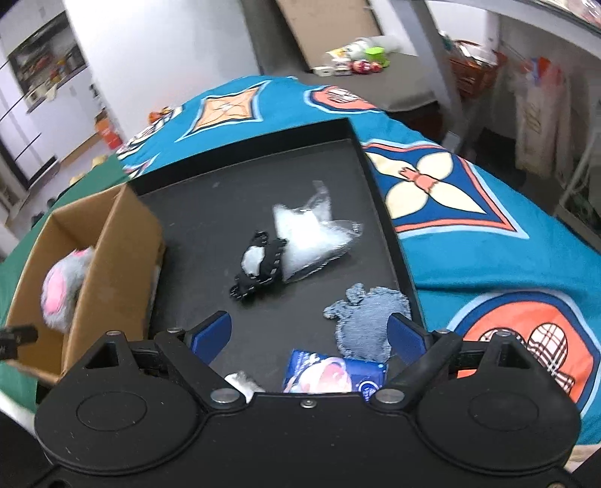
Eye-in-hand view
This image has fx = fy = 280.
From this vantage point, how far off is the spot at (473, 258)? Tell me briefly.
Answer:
Roughly 22.2 cm from the viewpoint.
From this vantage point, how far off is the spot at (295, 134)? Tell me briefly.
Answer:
Roughly 33.4 cm from the viewpoint.
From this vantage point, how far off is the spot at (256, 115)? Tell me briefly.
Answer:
Roughly 45.8 cm from the viewpoint.
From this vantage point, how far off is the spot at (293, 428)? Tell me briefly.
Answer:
Roughly 4.7 cm from the viewpoint.
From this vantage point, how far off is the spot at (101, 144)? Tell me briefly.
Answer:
Roughly 182.3 cm from the viewpoint.
